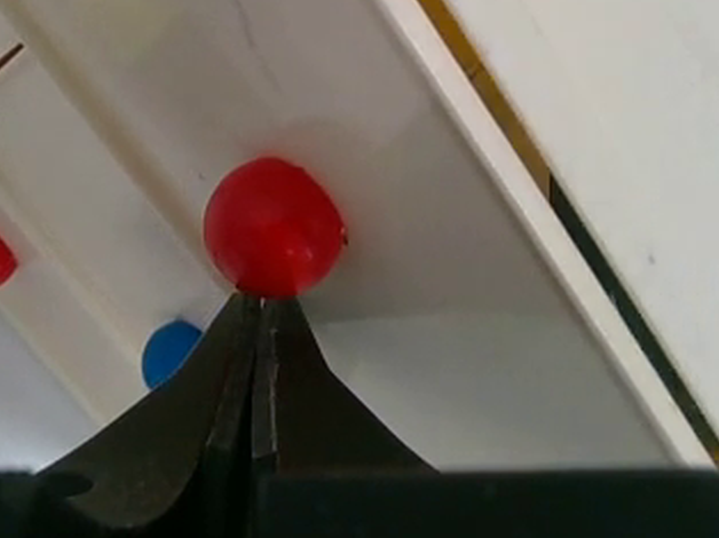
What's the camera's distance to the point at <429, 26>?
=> 3.6 inches
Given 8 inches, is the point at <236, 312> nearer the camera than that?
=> Yes
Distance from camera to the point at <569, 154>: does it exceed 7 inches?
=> No
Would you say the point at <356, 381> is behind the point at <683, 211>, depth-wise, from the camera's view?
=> Yes
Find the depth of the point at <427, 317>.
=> 5.0 inches
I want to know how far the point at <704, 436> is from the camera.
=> 4.5 inches
